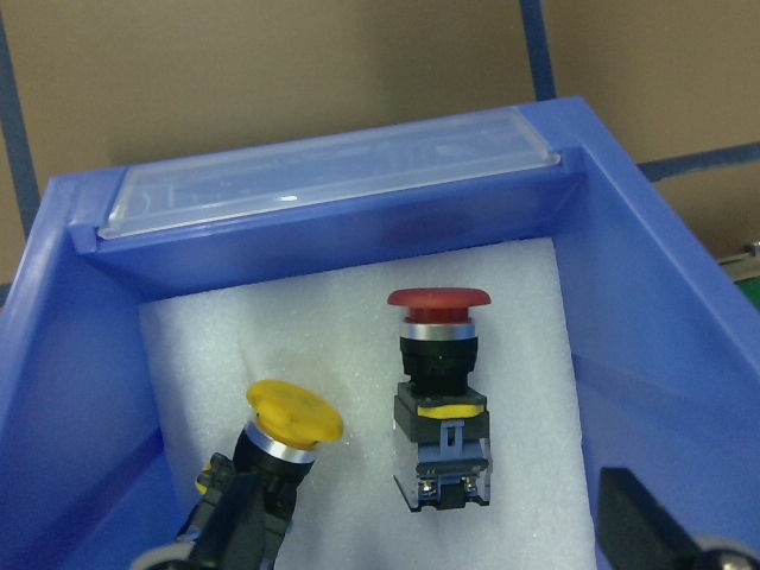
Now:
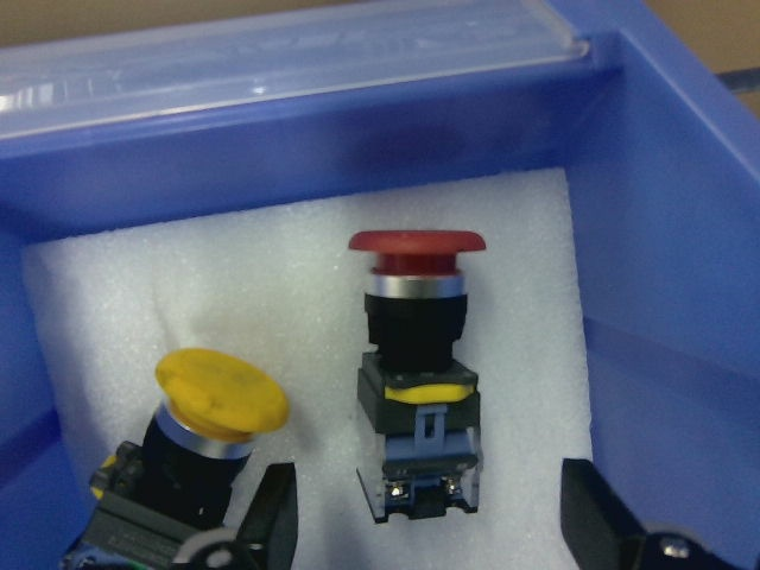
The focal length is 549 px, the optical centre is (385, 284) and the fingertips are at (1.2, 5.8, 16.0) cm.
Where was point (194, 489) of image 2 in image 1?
[274, 487]
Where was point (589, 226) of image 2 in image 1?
[572, 283]
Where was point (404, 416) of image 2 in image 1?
[432, 428]
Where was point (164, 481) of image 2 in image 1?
[251, 480]
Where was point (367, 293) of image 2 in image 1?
[402, 337]
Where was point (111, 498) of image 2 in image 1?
[212, 493]
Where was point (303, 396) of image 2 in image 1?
[351, 416]
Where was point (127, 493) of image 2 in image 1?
[224, 489]
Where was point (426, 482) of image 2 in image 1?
[449, 481]
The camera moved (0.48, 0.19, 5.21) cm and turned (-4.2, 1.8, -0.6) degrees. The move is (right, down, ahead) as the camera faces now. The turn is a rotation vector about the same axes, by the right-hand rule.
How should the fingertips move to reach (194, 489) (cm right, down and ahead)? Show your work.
Same point in image 1: (274, 487)
Lens distortion: small
Without the rotation = (274, 487) rotated by (4.2, -1.8, 0.6) degrees = (257, 442)
Disparity in x = 257 - 194 = 63 px
Pixels from centre = 257 - 385 = -128 px
Depth = (focal length * move right - pixels from centre * move ahead) / disparity = (549 * 0.48 - (-128) * 5.21) / 63 = (263.52 - (-666.88)) / 63 = 930.4 / 63 = 14.8 cm
Right of the camera = (x - centre x) * depth / focal length = (194 - 385) * 14.8 / 549 = -5.1 cm
Down from the camera = (y - centre y) * depth / focal length = (489 - 284) * 14.8 / 549 = 5.5 cm
From the fingertips = (right, down, depth) - fingertips = (-5.1, 5.5, 14.8) - (1.2, 5.8, 16.0) = (-6.3, -0.3, -1.2) cm
Would the fingertips close on that exact spot? no
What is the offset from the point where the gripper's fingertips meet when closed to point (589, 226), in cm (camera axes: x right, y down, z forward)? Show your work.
Same point in image 1: (572, 283)
Lens distortion: small
Without the rotation = (572, 283) rotated by (4.2, -1.8, 0.6) degrees = (554, 245)
Disparity in x = 554 - 589 = -35 px
Pixels from centre = 554 - 385 = 169 px
Depth = (focal length * move right - pixels from centre * move ahead) / disparity = (549 * 0.48 - 169 * 5.21) / (-35) = (263.52 - 880.49) / (-35) = -616.97 / (-35) = 17.6 cm
Right of the camera = (x - centre x) * depth / focal length = (589 - 385) * 17.6 / 549 = 6.5 cm
Down from the camera = (y - centre y) * depth / focal length = (226 - 284) * 17.6 / 549 = -1.9 cm
From the fingertips = (right, down, depth) - fingertips = (6.5, -1.9, 17.6) - (1.2, 5.8, 16.0) = (5.3, -7.7, 1.6) cm
Would the fingertips close on that exact spot? no
